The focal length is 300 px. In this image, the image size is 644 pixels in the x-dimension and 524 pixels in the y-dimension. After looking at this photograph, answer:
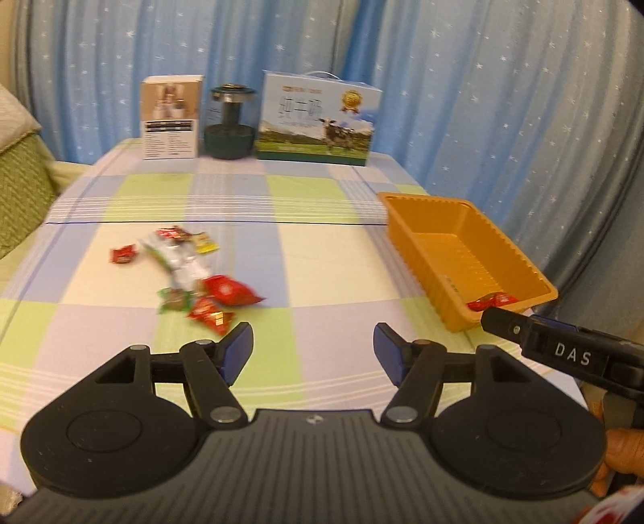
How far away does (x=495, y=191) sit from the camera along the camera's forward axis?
3.199 ft

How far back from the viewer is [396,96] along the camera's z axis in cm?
79.1

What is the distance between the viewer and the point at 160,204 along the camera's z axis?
455 millimetres

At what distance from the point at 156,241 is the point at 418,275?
35.5 cm

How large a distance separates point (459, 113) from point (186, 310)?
0.91m

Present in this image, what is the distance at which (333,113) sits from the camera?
62.9cm

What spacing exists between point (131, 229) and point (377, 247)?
1.248 feet

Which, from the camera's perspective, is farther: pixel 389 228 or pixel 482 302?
pixel 389 228

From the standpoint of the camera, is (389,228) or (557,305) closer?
(389,228)

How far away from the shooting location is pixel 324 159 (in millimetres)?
697

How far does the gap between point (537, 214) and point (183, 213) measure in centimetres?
117.2

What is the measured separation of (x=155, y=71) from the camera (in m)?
0.78

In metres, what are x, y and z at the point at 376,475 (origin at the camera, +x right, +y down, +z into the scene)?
(0.011, 0.040, 0.043)

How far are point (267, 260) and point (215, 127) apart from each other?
15.76 inches

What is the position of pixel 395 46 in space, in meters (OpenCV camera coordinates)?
(0.228, -0.587, 0.681)

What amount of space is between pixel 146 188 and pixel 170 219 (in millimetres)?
125

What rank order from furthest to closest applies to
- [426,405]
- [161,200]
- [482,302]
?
1. [161,200]
2. [482,302]
3. [426,405]

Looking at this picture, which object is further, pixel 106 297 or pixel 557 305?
pixel 557 305

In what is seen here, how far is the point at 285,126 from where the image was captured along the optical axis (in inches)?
24.71

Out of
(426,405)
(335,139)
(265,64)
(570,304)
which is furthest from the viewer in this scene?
(570,304)

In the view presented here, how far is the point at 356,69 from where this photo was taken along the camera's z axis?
78.0 cm

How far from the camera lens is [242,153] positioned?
2.108 feet

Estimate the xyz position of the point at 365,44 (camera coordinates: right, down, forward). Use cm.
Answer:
(15.0, -61.8, 71.8)
